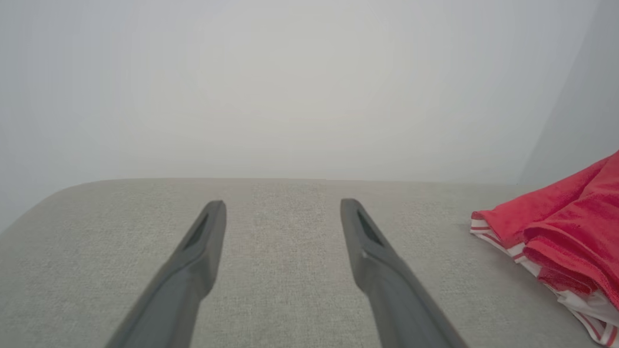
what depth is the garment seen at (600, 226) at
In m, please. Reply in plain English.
The camera is separated from the garment seen at (600, 226) by 0.278 metres.
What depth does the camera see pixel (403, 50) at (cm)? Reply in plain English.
From the lens, pixel (403, 50) is about 56.8 centimetres away.
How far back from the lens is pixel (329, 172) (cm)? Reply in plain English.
Along the camera's viewing axis, pixel (329, 172) is 67.6 centimetres out.
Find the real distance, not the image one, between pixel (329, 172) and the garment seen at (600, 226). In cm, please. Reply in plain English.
distance from pixel (329, 172) to the garment seen at (600, 226) is roughly 46.0 centimetres
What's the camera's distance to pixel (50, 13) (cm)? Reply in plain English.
The camera is separated from pixel (50, 13) by 42.3 centimetres.
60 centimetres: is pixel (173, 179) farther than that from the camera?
nope
